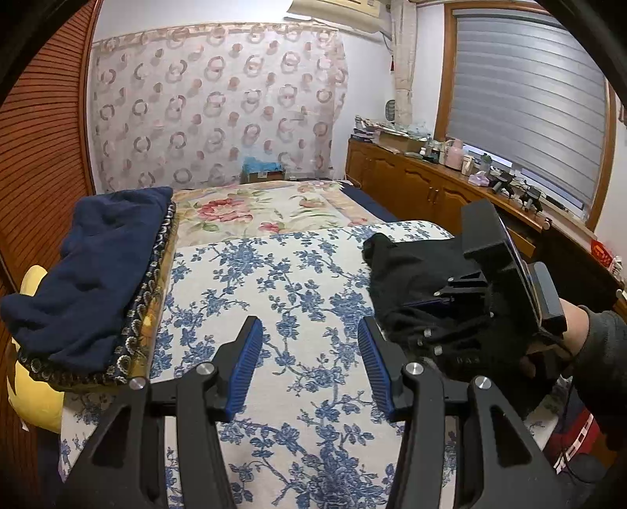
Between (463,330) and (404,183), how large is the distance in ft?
5.642

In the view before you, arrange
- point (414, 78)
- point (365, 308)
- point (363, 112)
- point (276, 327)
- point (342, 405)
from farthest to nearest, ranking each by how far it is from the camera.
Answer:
point (363, 112) > point (414, 78) > point (365, 308) > point (276, 327) > point (342, 405)

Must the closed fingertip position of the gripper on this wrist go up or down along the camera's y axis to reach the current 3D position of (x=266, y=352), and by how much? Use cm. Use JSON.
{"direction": "down", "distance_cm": 5.4}

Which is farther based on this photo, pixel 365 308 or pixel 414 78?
pixel 414 78

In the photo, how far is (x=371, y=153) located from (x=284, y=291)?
198.4 cm

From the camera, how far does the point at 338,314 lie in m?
0.267

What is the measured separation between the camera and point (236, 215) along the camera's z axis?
1052 mm

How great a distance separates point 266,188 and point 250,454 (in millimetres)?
1386

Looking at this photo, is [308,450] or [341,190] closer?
[308,450]

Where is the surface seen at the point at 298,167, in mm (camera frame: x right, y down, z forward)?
(-118, -845, 2094)

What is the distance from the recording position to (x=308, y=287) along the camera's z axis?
0.300 m

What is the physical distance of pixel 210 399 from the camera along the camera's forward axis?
6.3cm

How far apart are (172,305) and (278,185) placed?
50.29 inches

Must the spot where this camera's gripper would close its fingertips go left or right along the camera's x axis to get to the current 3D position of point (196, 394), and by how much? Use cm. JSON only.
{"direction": "left", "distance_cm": 3.6}

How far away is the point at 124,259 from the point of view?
0.182m

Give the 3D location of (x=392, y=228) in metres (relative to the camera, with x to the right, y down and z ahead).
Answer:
(0.164, -0.064, 0.465)

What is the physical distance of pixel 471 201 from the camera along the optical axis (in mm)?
1171

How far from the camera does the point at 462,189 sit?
121.3 centimetres

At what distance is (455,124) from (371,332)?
2142mm

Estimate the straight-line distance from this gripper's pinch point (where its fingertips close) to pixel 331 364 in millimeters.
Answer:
105

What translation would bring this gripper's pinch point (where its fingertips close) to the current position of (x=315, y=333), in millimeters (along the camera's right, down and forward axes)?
(5, 41, 112)

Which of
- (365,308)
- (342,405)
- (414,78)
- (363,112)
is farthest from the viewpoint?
(363,112)

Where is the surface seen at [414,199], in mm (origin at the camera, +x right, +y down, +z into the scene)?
(751, -441, 1607)

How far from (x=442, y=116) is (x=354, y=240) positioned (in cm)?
192.2

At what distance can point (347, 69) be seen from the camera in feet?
5.524

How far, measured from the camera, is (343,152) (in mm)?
2214
